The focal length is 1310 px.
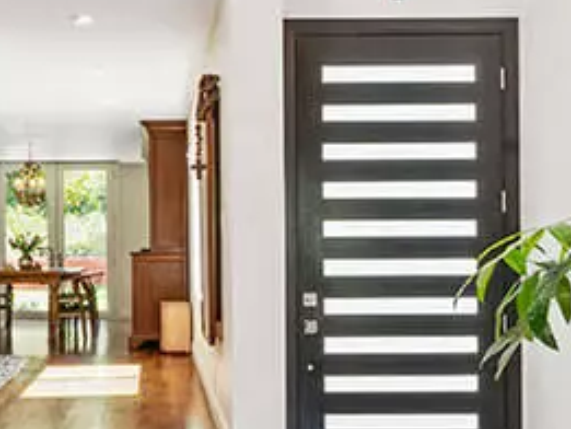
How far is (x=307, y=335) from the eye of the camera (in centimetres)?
590

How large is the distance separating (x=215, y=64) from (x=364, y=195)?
1344 millimetres

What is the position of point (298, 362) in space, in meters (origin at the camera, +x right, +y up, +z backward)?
(0.06, -0.66, -5.90)

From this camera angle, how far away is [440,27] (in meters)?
5.86

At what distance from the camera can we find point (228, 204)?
18.5 ft

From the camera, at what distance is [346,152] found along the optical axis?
5.87 m

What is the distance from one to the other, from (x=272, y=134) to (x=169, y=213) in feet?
19.1

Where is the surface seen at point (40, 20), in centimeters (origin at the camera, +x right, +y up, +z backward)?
(-124, 99, -670)

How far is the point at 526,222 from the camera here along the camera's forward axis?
5.77m

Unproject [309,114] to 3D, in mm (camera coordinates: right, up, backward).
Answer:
(109, 446, -5863)

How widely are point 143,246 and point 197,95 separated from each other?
22.4 feet

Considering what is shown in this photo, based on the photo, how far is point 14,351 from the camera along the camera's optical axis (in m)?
11.6

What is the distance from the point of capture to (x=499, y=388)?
19.3ft

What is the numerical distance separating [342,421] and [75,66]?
360 cm

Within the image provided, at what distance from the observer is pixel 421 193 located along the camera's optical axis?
5.85 metres

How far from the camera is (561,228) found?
302 centimetres

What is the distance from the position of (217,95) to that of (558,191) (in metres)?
1.98

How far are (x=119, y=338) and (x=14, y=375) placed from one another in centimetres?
318
